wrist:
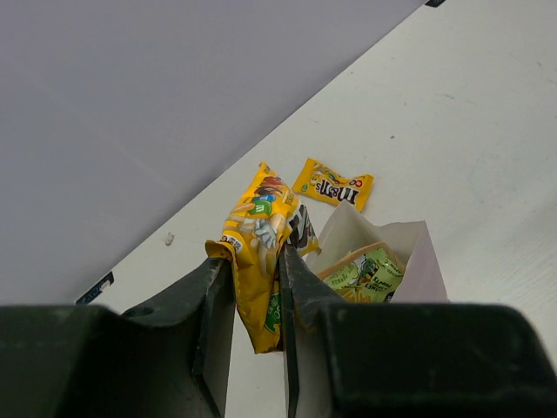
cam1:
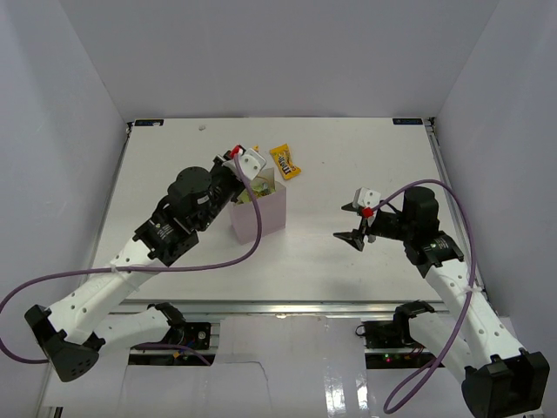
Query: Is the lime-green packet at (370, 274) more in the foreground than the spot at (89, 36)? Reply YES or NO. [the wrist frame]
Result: YES
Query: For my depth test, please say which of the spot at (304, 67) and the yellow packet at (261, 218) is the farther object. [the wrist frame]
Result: the spot at (304, 67)
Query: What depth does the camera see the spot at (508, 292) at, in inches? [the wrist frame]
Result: ~15.4 inches
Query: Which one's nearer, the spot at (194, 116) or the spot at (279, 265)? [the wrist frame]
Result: the spot at (279, 265)
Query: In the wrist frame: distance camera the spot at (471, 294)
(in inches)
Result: ~16.1 inches
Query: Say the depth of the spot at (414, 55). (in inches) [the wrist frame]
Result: ~25.2 inches
